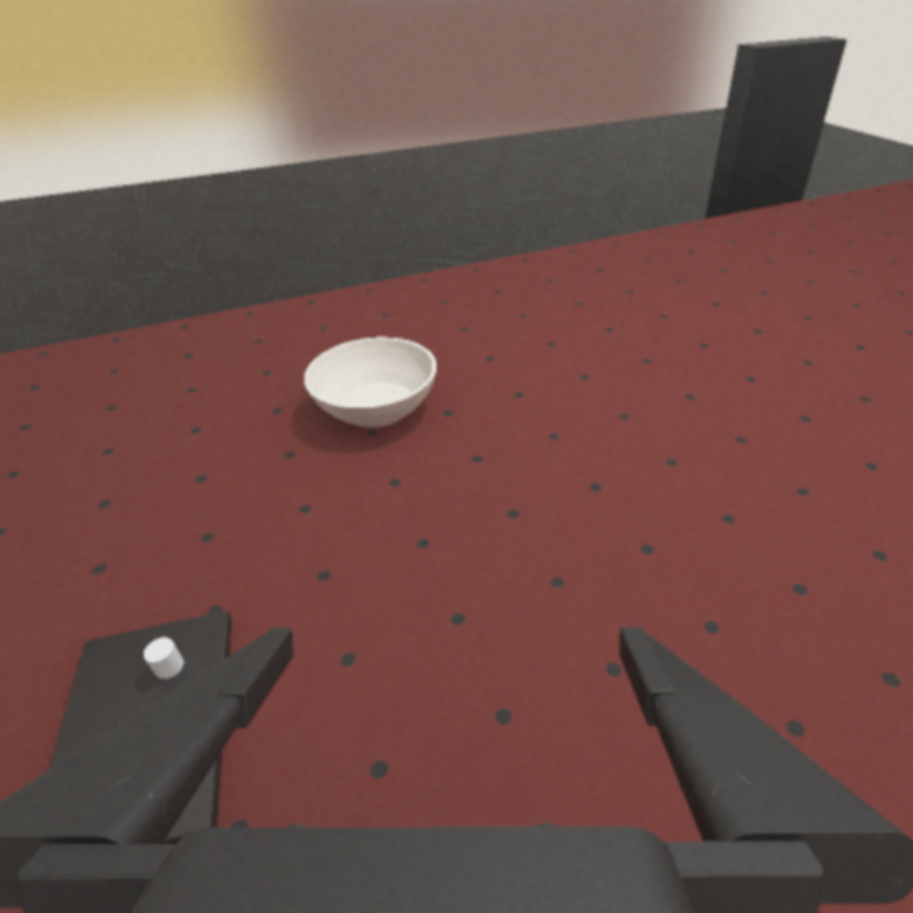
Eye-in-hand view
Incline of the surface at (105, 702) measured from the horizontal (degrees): 0
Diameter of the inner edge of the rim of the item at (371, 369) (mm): 84
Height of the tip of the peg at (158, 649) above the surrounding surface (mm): 13
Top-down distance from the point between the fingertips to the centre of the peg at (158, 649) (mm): 151
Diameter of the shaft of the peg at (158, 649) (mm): 12
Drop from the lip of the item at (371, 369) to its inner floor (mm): 27
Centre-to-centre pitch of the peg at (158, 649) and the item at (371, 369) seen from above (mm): 217
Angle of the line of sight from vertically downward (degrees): 50
